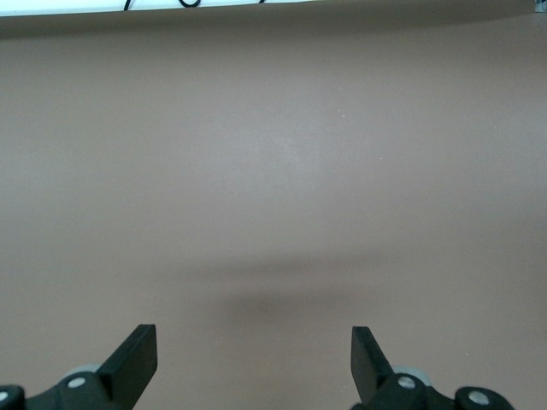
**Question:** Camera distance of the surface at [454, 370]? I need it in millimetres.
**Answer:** 569 millimetres or so.

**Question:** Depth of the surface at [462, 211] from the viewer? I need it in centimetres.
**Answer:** Its depth is about 55.8 centimetres.

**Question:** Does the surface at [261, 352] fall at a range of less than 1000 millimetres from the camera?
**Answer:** Yes.

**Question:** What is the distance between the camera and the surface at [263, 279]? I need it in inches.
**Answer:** 22.4 inches or so.

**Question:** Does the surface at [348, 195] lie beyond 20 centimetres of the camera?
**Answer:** Yes.

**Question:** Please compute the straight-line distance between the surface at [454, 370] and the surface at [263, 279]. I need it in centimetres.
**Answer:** 36.5 centimetres

